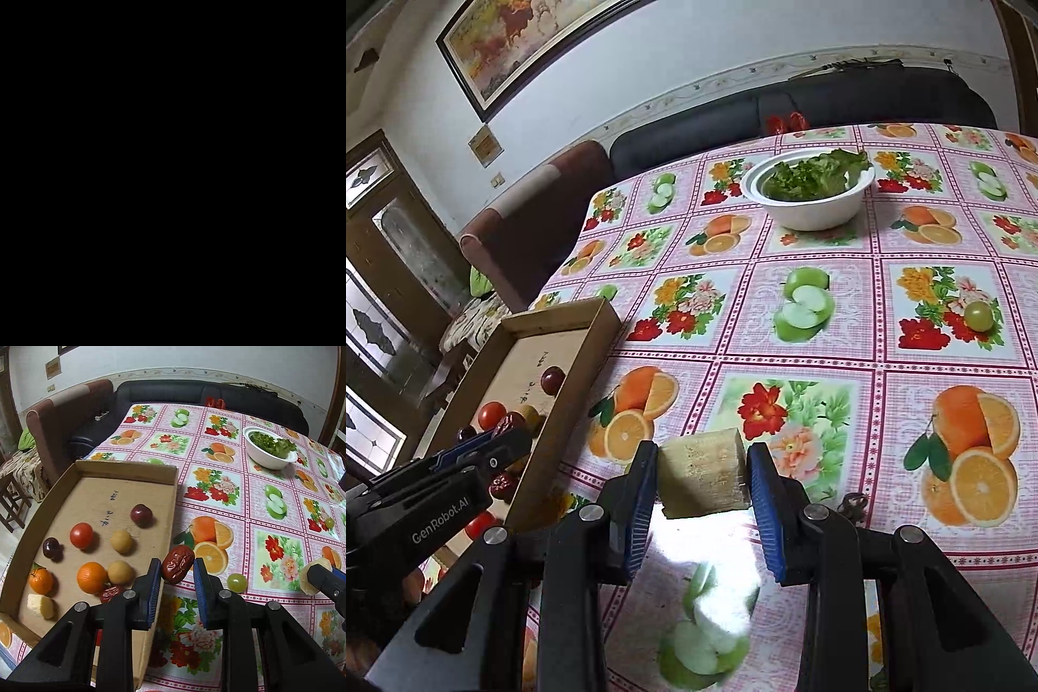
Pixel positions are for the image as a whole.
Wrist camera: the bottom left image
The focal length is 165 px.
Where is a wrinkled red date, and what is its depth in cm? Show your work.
Location: (177, 567)
Opposite edges: (165, 581), (188, 546)
Span in pixels = √((188 - 165)² + (581 - 546)²) = 42 px
Physical span ≈ 3.0 cm
Depth = focal length · physical span / span in pixels = 165 · 3.0 / 42 = 11.8 cm
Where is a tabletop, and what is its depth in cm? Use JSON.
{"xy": [278, 511], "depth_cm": 25.4}
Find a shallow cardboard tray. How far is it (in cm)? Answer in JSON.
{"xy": [51, 516], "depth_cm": 21.5}
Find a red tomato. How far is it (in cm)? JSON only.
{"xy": [81, 535], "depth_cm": 17.6}
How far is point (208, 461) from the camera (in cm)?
32.5
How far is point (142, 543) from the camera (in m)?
0.21
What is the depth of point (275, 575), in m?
0.18
